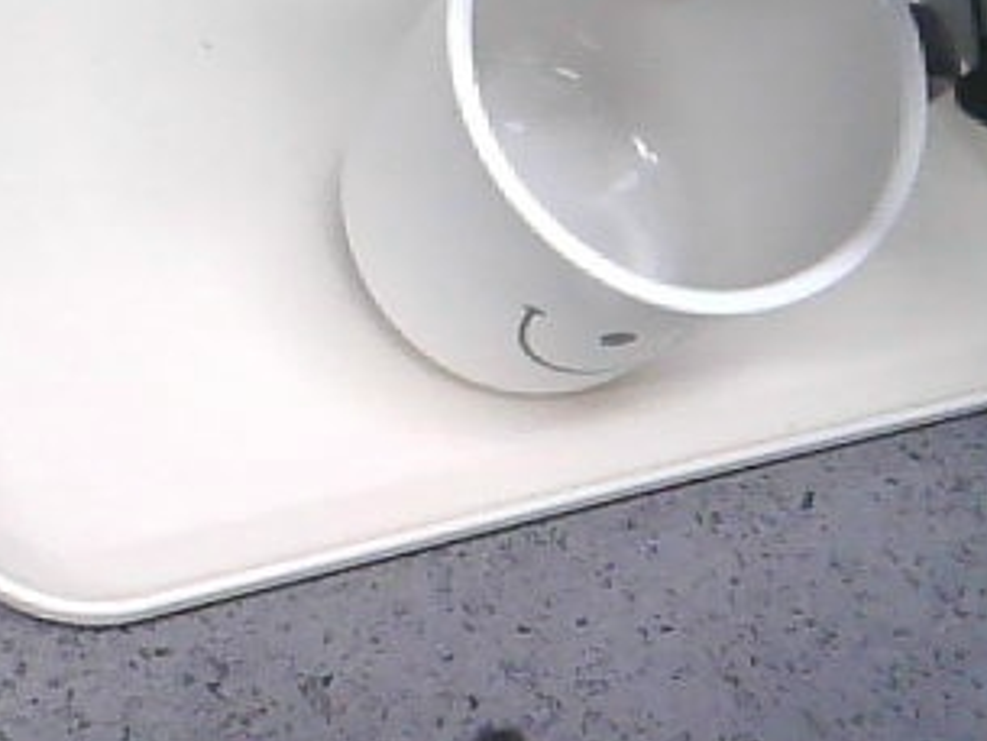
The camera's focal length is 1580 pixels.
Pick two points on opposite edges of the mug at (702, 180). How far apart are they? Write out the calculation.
Physical size ≈ 8.8 cm
Endpoints: (427, 19), (854, 269)
Size in the image = √((854 − 427)² + (269 − 19)²) = 495 px
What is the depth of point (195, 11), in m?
0.39
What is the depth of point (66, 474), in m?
0.32
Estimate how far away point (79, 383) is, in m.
0.33
